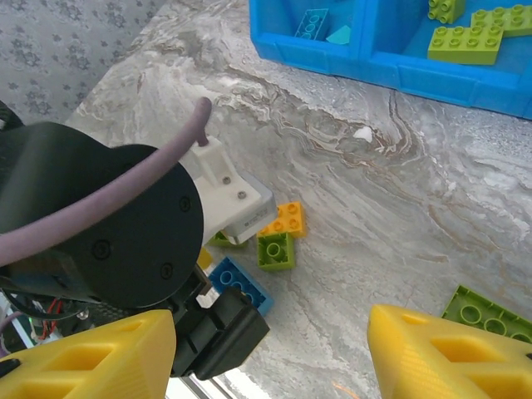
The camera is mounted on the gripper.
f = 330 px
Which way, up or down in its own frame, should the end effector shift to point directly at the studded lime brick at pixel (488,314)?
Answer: Down.
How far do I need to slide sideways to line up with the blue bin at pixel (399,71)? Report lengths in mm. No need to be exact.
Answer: Right by 129 mm.
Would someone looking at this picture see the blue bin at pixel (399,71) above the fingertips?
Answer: Yes.
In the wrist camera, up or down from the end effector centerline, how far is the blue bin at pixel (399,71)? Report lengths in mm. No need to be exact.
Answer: Up by 52 mm.
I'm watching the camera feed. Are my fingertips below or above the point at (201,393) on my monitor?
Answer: Above.
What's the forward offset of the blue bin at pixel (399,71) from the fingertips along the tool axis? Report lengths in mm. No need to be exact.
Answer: Around 267 mm.
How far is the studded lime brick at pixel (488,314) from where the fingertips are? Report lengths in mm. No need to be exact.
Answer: Around 218 mm.
